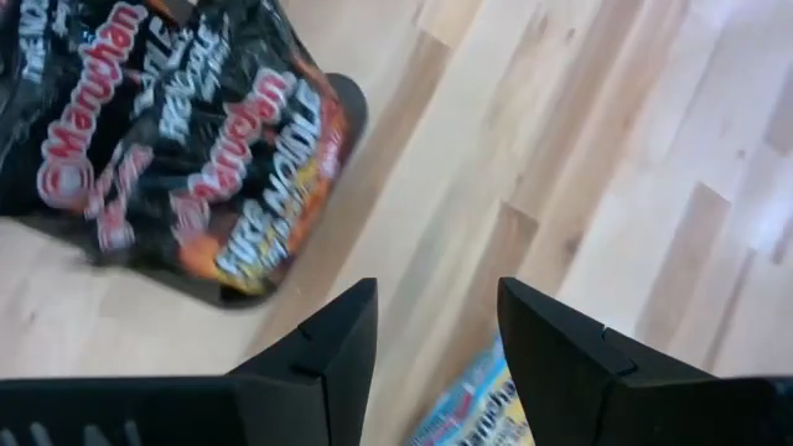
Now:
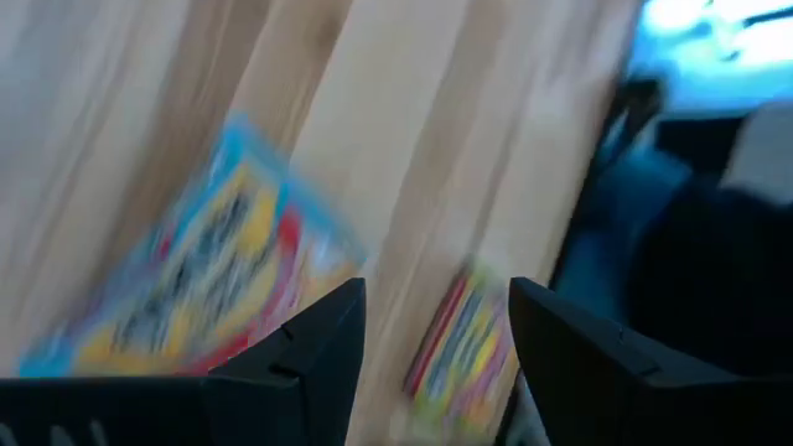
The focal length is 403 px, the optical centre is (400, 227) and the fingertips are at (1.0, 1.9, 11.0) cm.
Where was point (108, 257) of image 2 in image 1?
[426, 397]
